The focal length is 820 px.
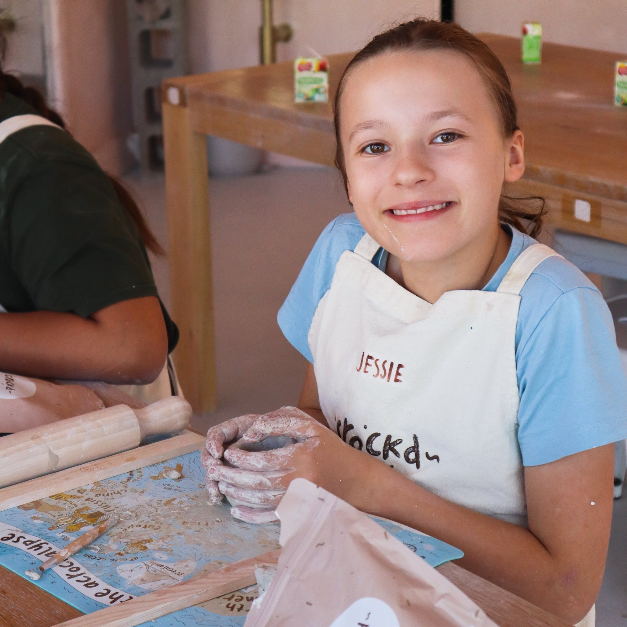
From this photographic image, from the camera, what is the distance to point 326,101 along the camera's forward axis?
82.8 inches

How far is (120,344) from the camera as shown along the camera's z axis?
1.15 meters

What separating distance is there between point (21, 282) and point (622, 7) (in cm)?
319

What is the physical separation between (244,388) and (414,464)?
6.04 ft

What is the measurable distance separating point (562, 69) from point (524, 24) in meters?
0.18

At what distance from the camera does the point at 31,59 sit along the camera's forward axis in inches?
168

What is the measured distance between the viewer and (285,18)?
475 centimetres

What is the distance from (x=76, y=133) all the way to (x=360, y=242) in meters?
3.84

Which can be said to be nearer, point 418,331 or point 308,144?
point 418,331

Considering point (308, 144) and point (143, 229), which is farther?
point (308, 144)

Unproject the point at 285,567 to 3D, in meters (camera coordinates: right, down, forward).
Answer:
(-0.02, 0.16, 0.52)

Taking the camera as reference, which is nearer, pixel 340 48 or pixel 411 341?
pixel 411 341

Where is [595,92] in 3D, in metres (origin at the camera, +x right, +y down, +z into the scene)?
(0.75, -0.59, 2.18)

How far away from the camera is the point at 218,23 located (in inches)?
192

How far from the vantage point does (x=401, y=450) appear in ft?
2.97

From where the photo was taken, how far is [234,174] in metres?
4.89

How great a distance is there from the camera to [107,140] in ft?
15.6

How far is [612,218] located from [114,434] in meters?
1.01

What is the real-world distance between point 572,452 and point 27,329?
0.74 metres

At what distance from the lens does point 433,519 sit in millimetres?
796

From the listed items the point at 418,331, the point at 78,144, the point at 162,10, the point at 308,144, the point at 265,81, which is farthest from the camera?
the point at 162,10

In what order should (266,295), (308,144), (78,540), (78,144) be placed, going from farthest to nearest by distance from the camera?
(266,295), (308,144), (78,144), (78,540)

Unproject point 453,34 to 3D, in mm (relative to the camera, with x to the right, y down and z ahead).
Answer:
(149, -298, 880)
